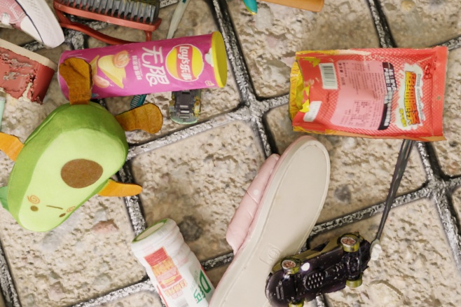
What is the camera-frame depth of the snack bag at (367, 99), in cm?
85.0
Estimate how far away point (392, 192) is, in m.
0.859
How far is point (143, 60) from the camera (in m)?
0.796
